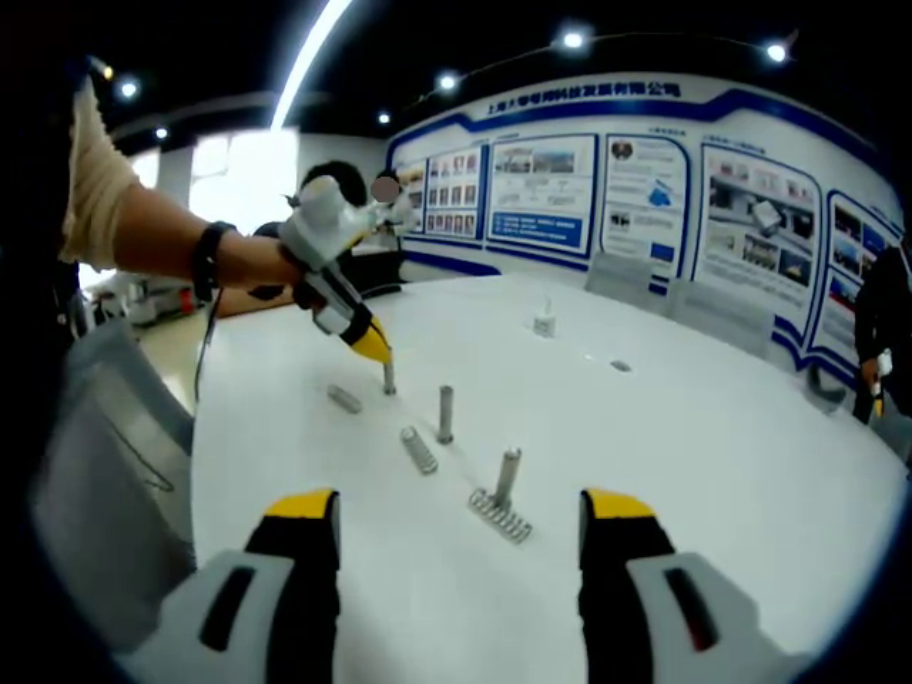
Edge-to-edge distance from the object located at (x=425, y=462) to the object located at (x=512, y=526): 4.2 cm
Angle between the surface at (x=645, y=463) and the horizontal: 0 deg
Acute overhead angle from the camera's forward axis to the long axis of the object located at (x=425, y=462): 33 deg
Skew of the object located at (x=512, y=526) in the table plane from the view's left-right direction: 51 deg
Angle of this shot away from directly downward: 68 deg
